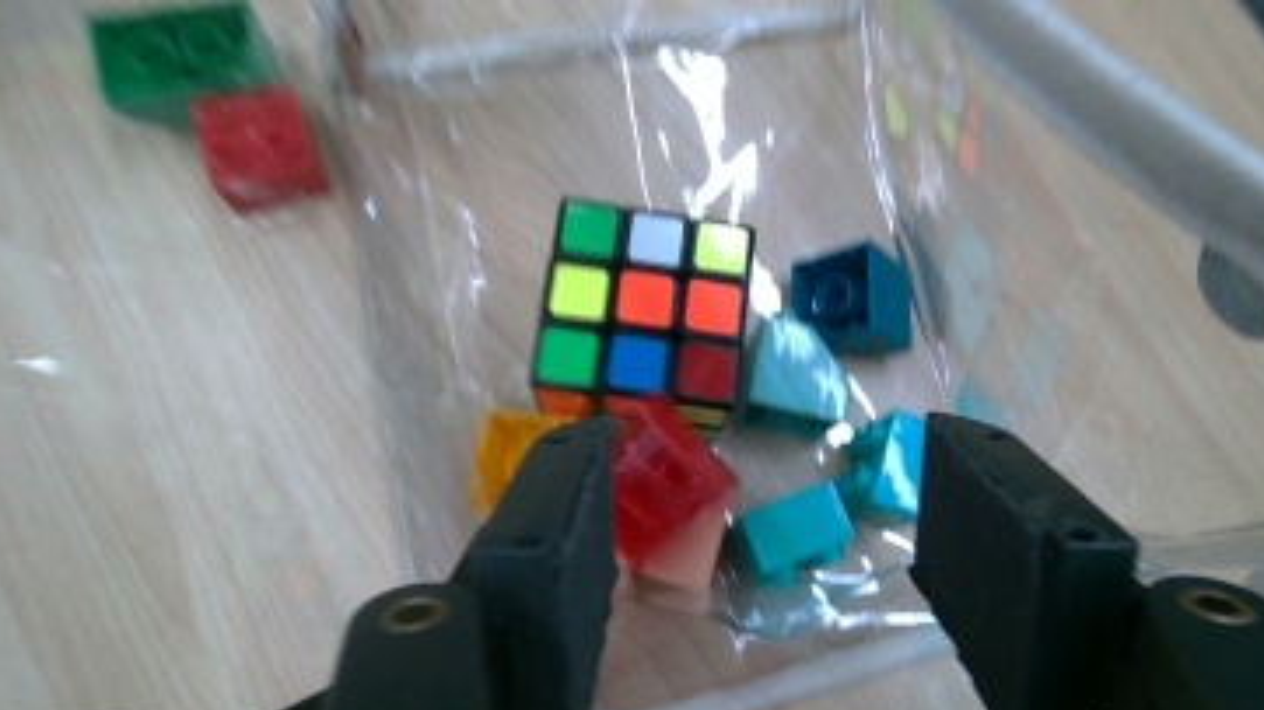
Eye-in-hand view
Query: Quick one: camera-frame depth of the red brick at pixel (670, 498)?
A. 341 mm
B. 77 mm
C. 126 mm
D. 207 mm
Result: D
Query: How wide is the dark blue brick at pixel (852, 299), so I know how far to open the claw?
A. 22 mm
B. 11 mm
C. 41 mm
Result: C
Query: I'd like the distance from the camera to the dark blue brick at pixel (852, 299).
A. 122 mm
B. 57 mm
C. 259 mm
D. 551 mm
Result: C
